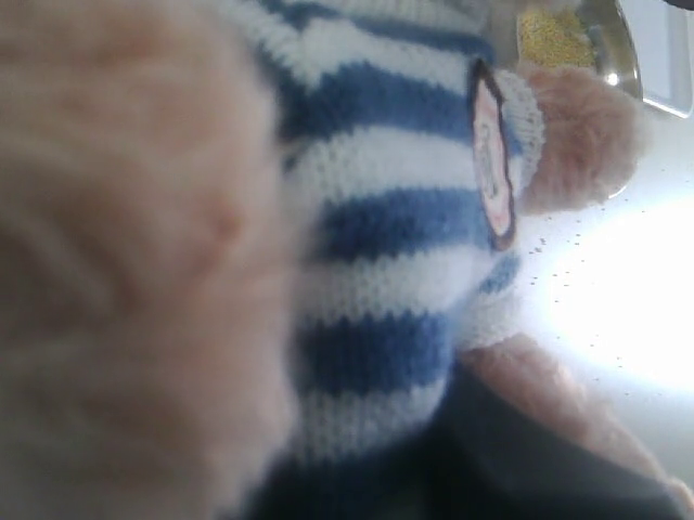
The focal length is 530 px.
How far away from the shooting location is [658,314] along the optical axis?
18.96 inches

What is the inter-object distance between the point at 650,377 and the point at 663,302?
7.2 cm

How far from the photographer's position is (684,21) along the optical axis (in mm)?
600

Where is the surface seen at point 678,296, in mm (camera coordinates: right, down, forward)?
(315, 57, 511)

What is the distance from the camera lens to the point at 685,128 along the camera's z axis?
56.9 cm

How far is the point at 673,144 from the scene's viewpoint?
1.790 feet

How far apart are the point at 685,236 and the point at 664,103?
0.440ft

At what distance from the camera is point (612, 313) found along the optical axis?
430 mm

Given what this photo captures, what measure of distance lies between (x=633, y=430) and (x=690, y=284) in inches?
7.07

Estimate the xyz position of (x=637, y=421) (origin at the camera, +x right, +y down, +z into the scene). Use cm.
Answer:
(24.0, 15.3, 44.3)

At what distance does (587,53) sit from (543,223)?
11.5 cm

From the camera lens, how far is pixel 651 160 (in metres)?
0.51

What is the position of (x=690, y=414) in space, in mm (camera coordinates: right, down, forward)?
(321, 166, 501)

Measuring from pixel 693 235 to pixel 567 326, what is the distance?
25.9cm

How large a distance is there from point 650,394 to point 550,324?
0.16m

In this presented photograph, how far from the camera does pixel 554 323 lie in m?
0.38

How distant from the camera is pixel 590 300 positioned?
1.351 ft

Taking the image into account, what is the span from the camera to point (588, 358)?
40.5cm
